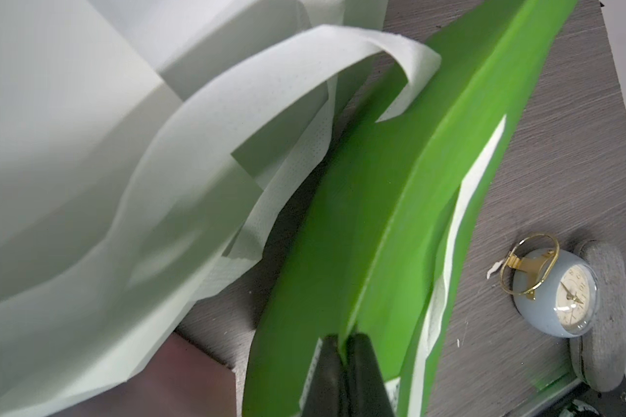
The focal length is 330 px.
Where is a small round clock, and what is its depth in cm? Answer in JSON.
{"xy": [552, 289], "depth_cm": 34.4}
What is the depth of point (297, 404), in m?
0.12
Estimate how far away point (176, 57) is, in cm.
7.6
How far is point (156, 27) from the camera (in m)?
0.07
